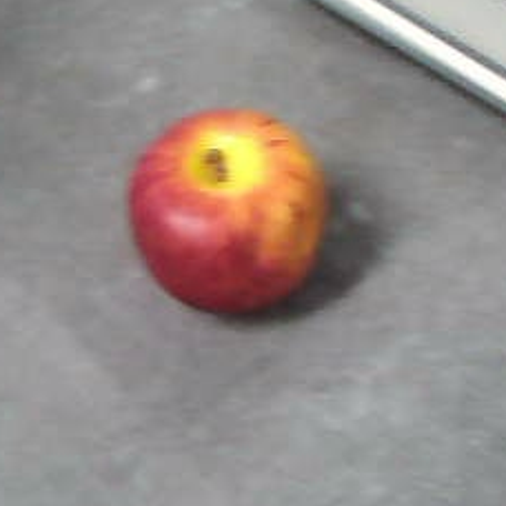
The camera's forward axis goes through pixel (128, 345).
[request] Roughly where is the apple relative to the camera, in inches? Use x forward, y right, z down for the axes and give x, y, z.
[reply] (13.8, 1.4, -2.2)
